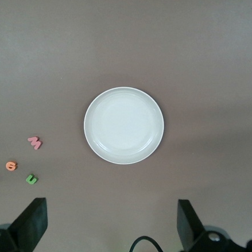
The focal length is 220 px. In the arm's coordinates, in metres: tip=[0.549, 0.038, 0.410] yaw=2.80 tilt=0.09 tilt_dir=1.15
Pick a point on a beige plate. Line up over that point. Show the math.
Beige plate: at (124, 125)
Spot straight below the gripper: (123, 113)
Error right in the image: about 0.000 m
Error up in the image: about -0.030 m
Image right, in the arm's axes = (cos(yaw), sin(yaw)) = (cos(2.80), sin(2.80)) = (-0.942, 0.335)
Image up, in the arm's axes = (-sin(yaw), cos(yaw)) = (-0.335, -0.942)
Move = error right * image right + error up * image up = 0.000 * (-0.942, 0.335) + (-0.030) * (-0.335, -0.942) = (0.010, 0.028) m
Target = tip + move = (0.549, 0.038) + (0.010, 0.028) = (0.559, 0.066) m
Length of the move = sqrt(0.010^2 + 0.028^2) = 0.030 m
Lined up before the move (within 0.02 m)? 0.030 >= 0.02, so no
